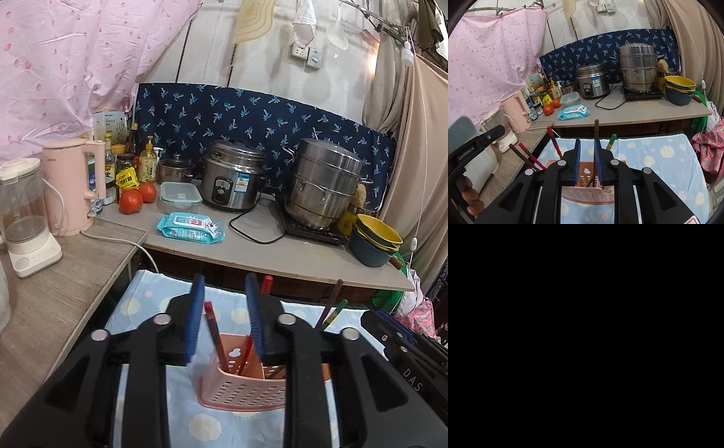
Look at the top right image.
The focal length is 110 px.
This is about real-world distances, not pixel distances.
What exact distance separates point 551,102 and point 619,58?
0.670 m

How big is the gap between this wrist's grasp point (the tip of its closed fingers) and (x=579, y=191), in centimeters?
13.6

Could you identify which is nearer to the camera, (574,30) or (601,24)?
(601,24)

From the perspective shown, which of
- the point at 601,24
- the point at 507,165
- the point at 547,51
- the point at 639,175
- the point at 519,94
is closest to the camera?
the point at 639,175

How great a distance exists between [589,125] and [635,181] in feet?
1.659

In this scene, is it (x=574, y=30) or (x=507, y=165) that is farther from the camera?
(x=574, y=30)

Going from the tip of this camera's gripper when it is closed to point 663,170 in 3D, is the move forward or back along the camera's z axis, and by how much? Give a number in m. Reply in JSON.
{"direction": "forward", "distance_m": 0.124}

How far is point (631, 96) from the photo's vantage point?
2.119 feet

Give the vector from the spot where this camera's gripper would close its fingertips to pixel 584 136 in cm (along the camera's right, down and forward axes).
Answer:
(-1.6, 8.7, 51.1)

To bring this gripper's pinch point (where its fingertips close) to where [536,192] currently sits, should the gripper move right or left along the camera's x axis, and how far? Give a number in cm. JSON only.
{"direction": "left", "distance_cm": 3.7}

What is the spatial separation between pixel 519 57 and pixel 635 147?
3.710ft

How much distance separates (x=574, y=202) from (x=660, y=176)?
0.937 ft

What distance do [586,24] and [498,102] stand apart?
1.092m

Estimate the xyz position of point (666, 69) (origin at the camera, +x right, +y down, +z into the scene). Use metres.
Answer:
(0.601, -0.347, 0.580)

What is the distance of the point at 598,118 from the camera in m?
0.589

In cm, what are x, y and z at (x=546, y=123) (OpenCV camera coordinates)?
(-24.7, 5.0, 62.3)

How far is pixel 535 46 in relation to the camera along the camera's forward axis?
0.868m

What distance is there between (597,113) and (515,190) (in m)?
0.602

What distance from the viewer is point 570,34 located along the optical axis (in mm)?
894

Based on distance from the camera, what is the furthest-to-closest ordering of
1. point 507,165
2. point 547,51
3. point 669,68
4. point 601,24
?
1. point 547,51
2. point 601,24
3. point 669,68
4. point 507,165

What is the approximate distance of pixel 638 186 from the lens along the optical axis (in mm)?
61

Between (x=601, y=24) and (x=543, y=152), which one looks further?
(x=601, y=24)

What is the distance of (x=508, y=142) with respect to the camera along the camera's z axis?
1.599ft

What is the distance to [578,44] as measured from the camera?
851 mm

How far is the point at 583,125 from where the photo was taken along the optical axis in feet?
1.895

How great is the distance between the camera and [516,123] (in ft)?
1.855

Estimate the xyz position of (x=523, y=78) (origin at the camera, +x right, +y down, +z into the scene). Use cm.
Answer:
(-64.0, -37.3, 90.1)
